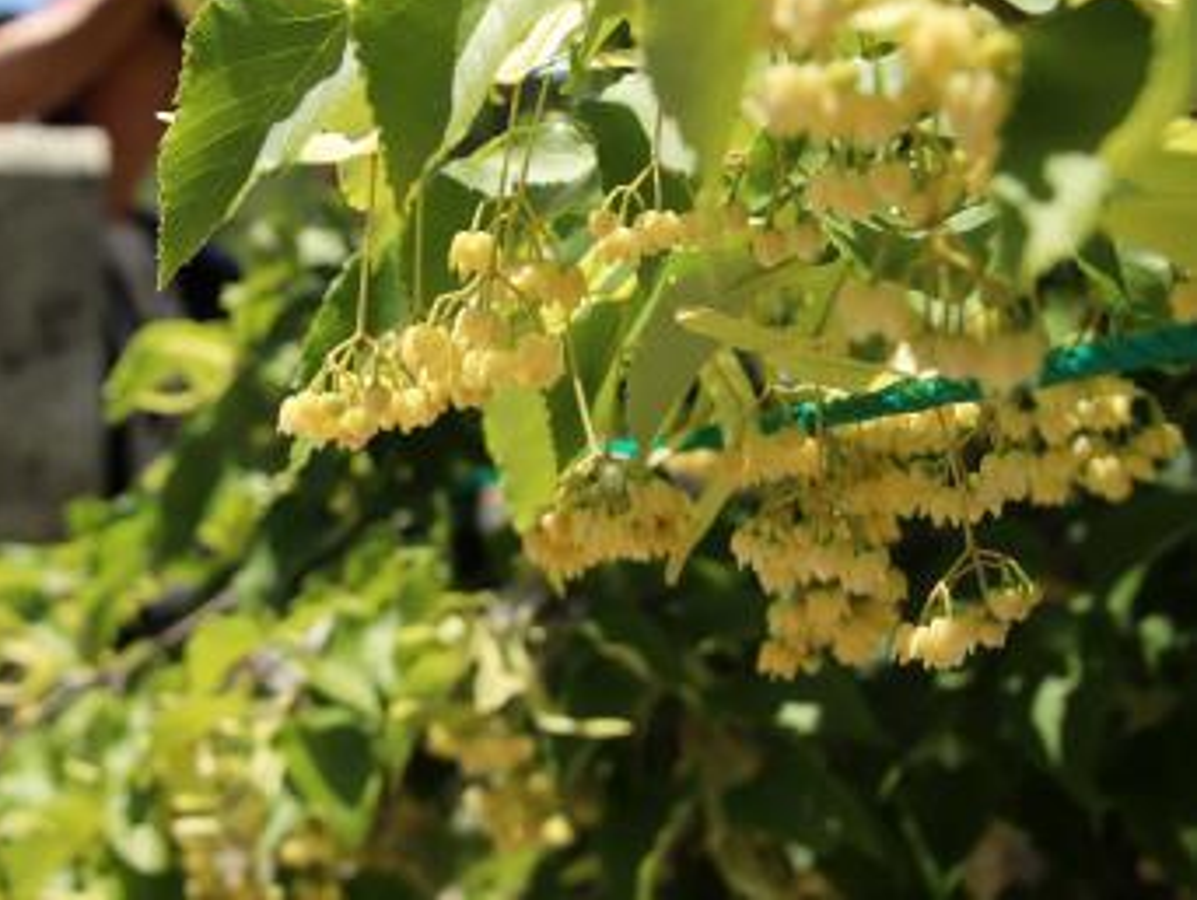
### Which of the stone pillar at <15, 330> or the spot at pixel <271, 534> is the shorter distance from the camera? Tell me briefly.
The spot at pixel <271, 534>.

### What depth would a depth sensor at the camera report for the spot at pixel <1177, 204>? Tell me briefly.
Estimated at 6.4 ft.

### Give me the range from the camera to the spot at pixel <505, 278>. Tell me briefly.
6.6 ft, roughly.

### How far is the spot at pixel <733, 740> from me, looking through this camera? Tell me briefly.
Looks like 8.8 ft.

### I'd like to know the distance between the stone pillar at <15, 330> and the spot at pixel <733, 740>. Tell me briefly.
About 4.3 ft, straight-line.

